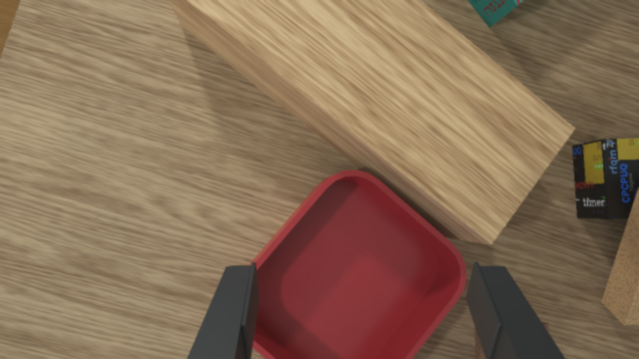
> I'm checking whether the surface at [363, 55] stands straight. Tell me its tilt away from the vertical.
roughly 90 deg
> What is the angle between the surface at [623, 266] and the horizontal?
roughly 90 deg
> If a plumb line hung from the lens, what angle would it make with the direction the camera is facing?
roughly 7 deg
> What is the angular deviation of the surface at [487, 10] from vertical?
roughly 0 deg
